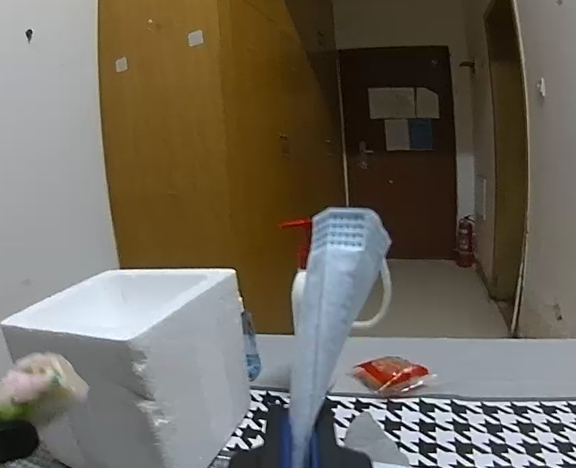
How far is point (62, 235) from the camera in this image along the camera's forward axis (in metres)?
1.43

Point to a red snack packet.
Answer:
[390, 373]

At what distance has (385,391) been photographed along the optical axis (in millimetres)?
433

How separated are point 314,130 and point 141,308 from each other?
99.20 inches

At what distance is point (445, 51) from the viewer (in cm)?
341.8

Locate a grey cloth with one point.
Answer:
[375,444]

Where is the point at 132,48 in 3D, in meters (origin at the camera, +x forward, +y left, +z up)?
(1.541, 0.640, 0.798)

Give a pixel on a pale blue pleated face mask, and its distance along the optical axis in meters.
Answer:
[330, 313], 0.110 meters

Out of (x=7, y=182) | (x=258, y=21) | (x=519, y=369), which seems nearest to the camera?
(x=519, y=369)

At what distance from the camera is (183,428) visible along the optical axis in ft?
1.00

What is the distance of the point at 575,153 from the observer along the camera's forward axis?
3.964ft

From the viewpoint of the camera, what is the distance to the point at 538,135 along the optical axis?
1.62 metres

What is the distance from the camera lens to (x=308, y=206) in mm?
2616

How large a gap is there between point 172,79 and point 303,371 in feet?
5.33

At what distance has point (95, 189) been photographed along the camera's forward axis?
1.62 m

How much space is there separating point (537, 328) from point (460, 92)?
2.55m

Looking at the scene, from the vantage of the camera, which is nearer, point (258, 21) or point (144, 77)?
point (144, 77)

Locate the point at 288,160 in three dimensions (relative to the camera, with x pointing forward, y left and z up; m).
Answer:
(2.254, 0.001, 0.400)

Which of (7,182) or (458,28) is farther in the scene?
(458,28)

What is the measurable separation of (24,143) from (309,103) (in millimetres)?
1898
